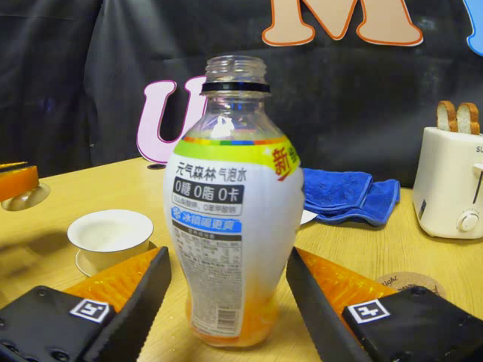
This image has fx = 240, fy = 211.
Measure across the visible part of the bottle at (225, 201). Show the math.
Real span ≈ 6.1 cm
Opposite edges: (164, 201), (303, 201)
Span in pixels = 303 - 164 = 139 px
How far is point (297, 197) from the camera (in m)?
0.100
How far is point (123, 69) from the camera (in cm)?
83.1
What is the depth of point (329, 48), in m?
0.515
